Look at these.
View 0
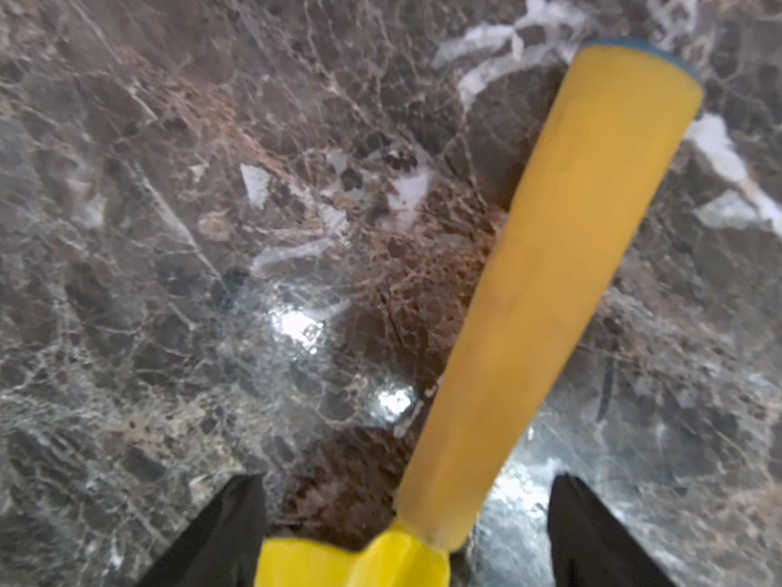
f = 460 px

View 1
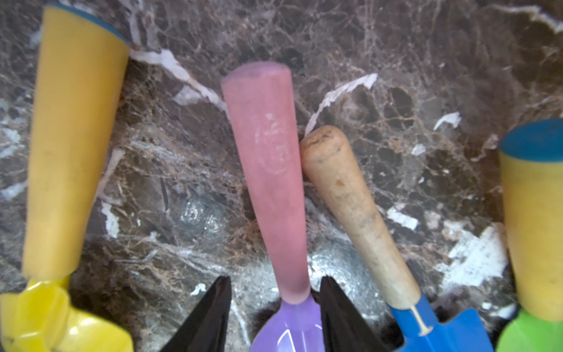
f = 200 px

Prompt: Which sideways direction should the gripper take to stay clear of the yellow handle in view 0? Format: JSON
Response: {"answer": "left"}

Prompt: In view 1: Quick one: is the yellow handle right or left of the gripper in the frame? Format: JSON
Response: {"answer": "left"}

